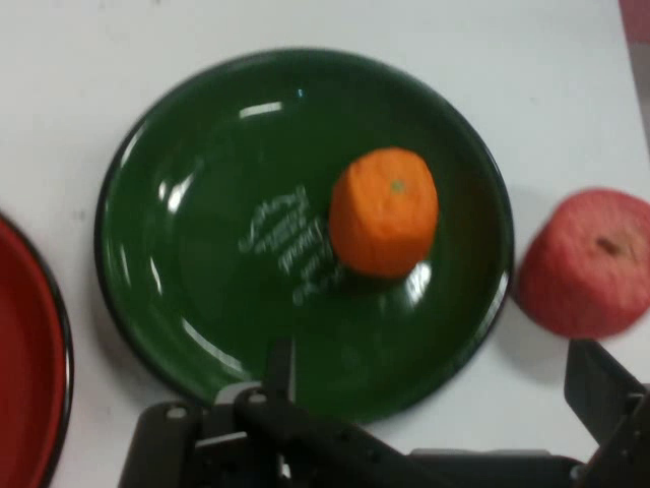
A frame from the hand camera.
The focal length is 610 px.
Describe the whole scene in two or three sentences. A dark green plate with a black rim sits on a white table, holding an orange fruit that looks artificial. A red apple lies on the table to the right, and part of a red dish shows at the left edge. Black gripper parts are visible along the bottom of the view.
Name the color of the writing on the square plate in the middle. The plate is round; its writing is whitish.
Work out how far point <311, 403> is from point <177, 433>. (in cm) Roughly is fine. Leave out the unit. 21
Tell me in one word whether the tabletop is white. Yes
